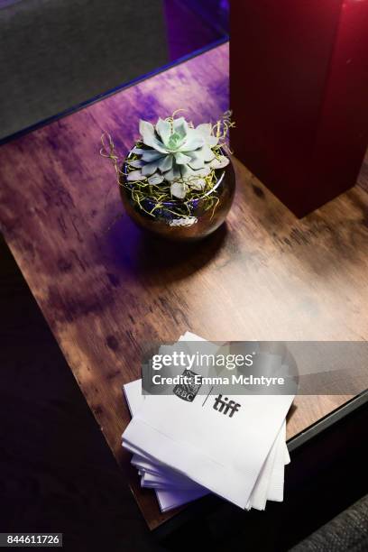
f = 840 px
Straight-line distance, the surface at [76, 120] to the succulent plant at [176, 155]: 28.1 cm.
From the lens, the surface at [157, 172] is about 85.4 cm away.
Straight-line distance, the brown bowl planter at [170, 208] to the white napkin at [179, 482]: 27.3 cm.
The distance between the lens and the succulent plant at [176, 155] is 84.5 cm.
